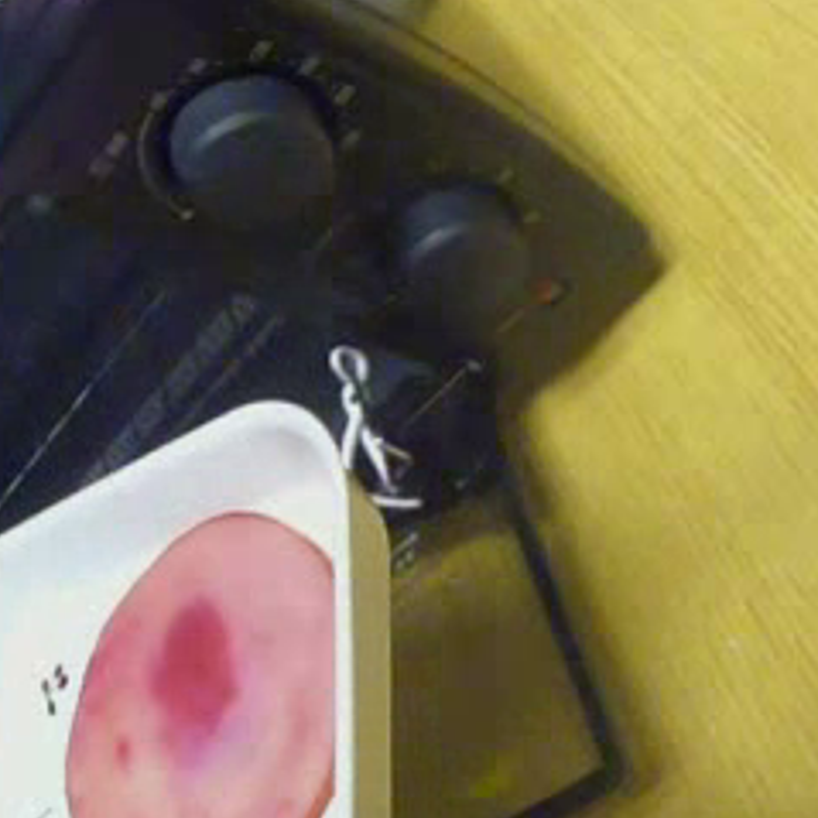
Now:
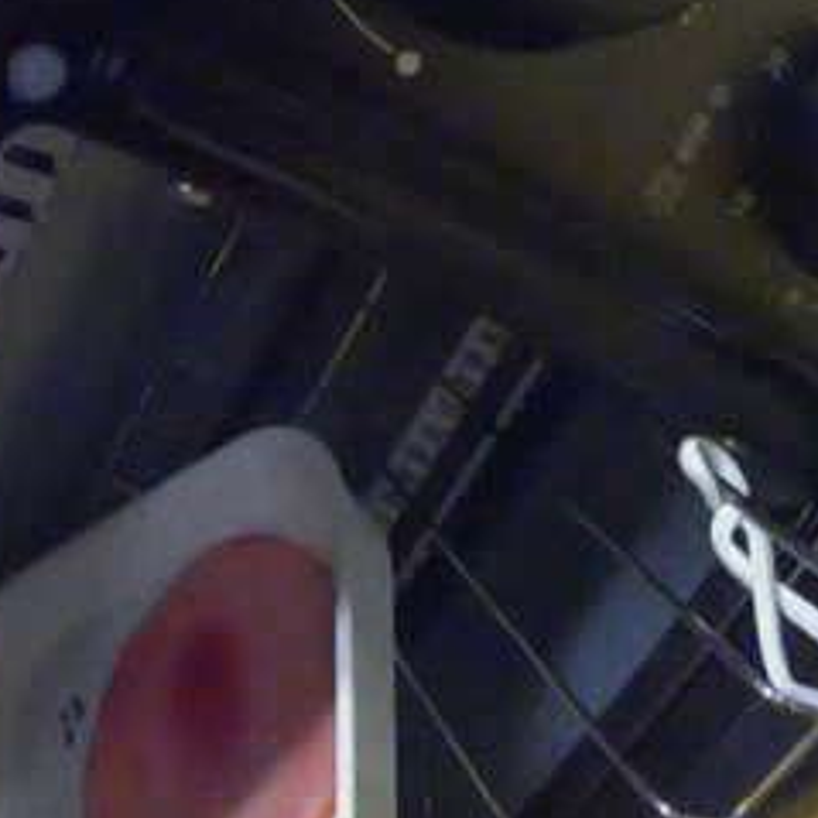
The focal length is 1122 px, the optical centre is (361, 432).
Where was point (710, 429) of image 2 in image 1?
[358, 336]
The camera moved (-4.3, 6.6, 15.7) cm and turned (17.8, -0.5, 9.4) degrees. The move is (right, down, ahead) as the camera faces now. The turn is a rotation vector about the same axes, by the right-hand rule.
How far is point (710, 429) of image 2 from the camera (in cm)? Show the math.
Same point in image 1: (358, 336)
Lens distortion: too large to triangulate
Depth ~ 14.9 cm
